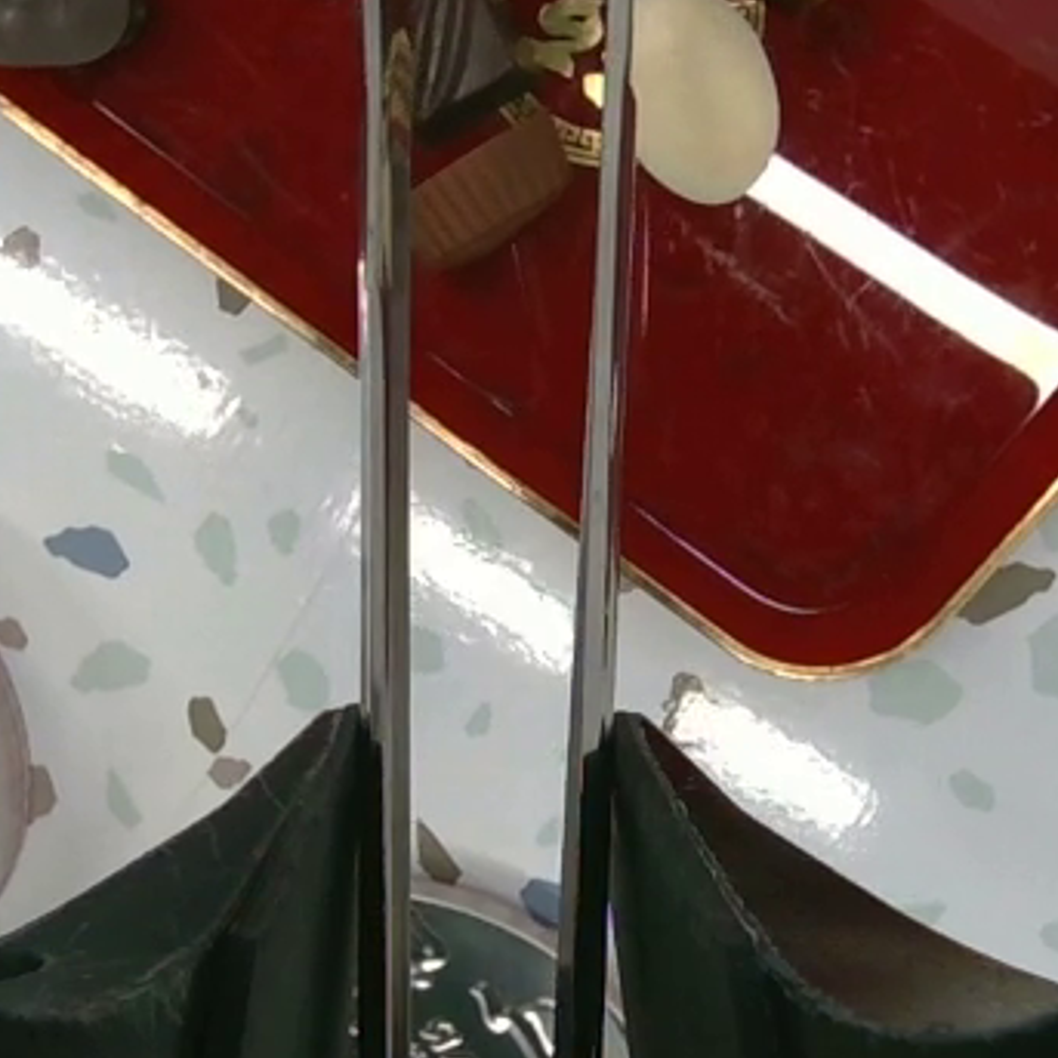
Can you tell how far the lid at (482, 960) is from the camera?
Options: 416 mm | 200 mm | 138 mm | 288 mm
288 mm

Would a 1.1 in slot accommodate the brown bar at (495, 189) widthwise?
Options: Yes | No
Yes

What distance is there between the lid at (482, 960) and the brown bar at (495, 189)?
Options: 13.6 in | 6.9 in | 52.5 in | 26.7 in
6.9 in

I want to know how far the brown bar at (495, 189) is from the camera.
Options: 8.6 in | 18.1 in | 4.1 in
8.6 in

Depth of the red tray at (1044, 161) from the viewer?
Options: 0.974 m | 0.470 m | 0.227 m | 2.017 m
0.227 m

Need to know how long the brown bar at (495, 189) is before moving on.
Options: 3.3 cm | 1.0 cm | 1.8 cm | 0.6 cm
3.3 cm

